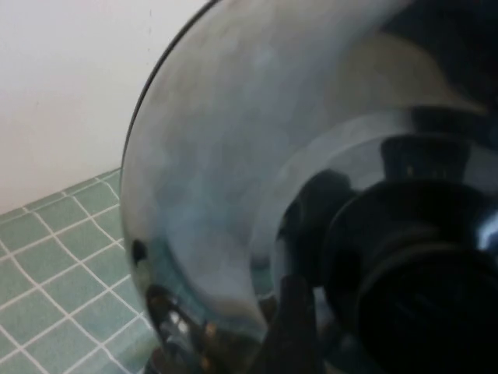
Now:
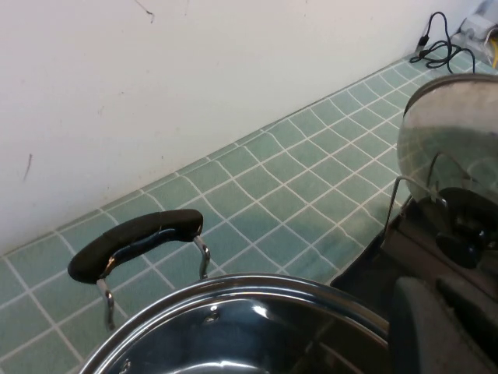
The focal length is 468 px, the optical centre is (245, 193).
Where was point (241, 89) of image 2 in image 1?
[70, 135]
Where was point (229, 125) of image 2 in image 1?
[55, 173]
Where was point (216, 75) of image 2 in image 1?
[37, 116]
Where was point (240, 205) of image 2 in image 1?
[58, 266]
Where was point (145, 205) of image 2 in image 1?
out of view
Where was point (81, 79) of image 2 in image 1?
out of view
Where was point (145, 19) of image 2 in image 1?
out of view
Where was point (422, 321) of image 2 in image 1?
on the gripper
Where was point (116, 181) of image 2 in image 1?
out of view
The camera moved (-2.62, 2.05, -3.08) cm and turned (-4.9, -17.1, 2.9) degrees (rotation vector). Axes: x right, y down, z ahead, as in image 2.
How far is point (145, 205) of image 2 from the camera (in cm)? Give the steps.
Match in image 1: out of view, so can't triangulate
Depth ~ 46.4 cm
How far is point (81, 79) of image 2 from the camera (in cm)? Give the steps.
Match in image 1: out of view, so can't triangulate
Depth ~ 33.8 cm
